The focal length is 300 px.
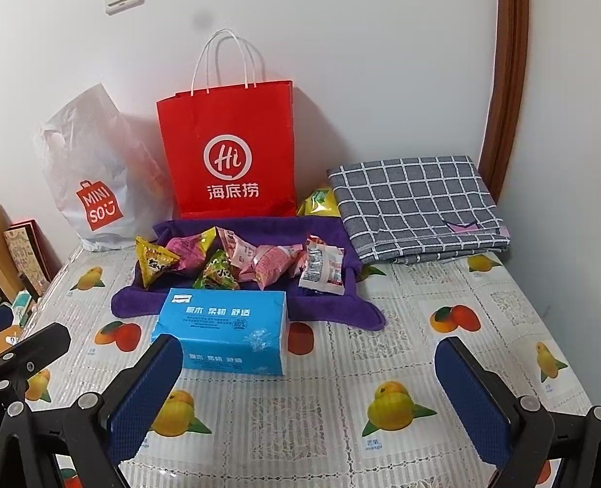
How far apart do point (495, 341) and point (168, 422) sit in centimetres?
43.2

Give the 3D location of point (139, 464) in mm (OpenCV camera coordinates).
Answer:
(-175, 233, 222)

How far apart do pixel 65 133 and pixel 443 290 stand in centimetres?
67.4

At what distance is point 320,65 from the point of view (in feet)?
1.653

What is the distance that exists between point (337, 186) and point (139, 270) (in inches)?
15.31

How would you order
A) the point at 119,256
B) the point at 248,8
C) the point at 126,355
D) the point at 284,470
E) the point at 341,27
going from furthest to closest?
the point at 119,256 > the point at 341,27 > the point at 248,8 > the point at 126,355 > the point at 284,470

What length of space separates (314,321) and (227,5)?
22.31 inches

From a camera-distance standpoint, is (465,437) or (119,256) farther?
(119,256)

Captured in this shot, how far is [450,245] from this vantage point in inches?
18.92

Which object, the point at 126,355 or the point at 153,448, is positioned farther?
the point at 126,355

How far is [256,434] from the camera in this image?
0.266 meters

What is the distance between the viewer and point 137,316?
0.403 meters

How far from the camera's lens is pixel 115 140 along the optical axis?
432 mm

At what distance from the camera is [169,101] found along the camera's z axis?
42.6cm

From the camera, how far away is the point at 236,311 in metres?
0.335

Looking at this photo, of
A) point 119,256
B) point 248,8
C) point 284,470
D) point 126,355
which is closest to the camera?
point 284,470

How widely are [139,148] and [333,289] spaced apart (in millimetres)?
439

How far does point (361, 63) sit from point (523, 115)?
0.377m

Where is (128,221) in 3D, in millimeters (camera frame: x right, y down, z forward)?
(-329, -44, 508)

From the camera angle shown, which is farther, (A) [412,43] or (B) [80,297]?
(A) [412,43]

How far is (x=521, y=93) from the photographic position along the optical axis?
46.4cm

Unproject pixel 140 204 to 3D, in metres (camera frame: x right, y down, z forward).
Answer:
(-0.300, -0.076, 0.505)

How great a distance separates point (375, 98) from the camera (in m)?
0.546
